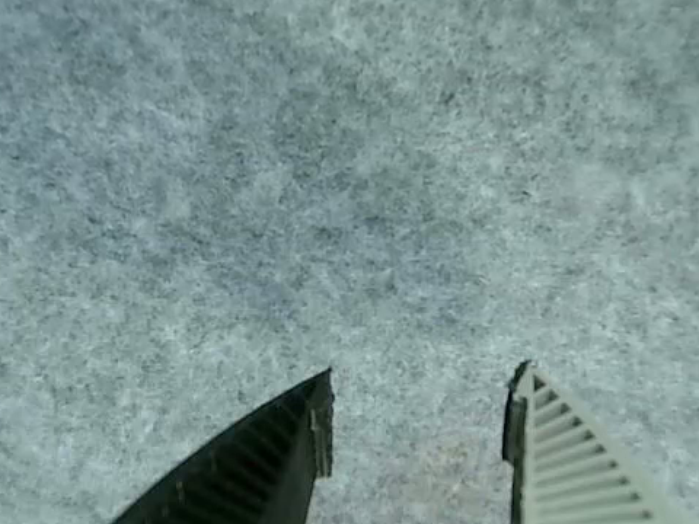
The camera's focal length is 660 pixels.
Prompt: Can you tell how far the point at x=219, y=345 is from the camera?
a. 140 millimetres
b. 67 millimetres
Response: a

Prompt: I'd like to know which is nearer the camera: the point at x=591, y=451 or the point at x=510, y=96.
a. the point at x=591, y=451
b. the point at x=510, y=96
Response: a

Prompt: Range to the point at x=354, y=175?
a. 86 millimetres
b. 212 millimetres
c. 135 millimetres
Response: c

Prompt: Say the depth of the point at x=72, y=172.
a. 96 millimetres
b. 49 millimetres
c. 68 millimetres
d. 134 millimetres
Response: d

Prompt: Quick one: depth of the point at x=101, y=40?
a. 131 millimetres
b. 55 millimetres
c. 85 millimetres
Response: a

